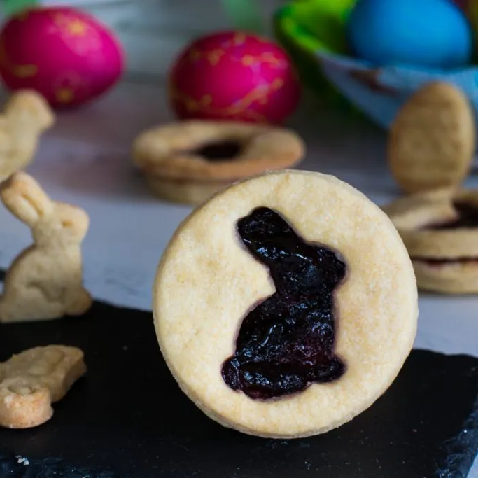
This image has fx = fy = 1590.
[request] If I drew a straight line from the decorated easter egg at column 233, row 80 to the bunny-shaped jam cutout at column 287, row 313, how long would it be? Answer in a sentence.
[reply] Measured point to point, the decorated easter egg at column 233, row 80 and the bunny-shaped jam cutout at column 287, row 313 are 22.4 centimeters apart.
[request] Is the distance from the camera to the bunny-shaped cookie at column 44, row 258 smaller than the distance from the camera to the surface at column 190, row 59? True or false?
[reply] true
[request] Judging from the image, how far is the jam-filled sandwich cookie at column 286, row 304 from the bunny-shaped cookie at column 44, row 258? Answer in a sentence.
[reply] The 3D distance between the jam-filled sandwich cookie at column 286, row 304 and the bunny-shaped cookie at column 44, row 258 comes to 9.7 centimeters.
[request] is the decorated easter egg at column 233, row 80 nearer to camera compared to the surface at column 229, row 267
True or false?
[reply] false
[request] Work out how far the bunny-shaped jam cutout at column 287, row 313 is from the camera's viewpoint. Answer in a sentence.
[reply] The camera is separated from the bunny-shaped jam cutout at column 287, row 313 by 42.5 centimeters.
[request] Distance between the surface at column 262, row 328 and the surface at column 190, row 59 please
Answer in a sentence.
[reply] The surface at column 262, row 328 and the surface at column 190, row 59 are 23.6 centimeters apart.
[request] Is the jam-filled sandwich cookie at column 286, row 304 at less than 30 centimeters from the camera? True or false?
[reply] false
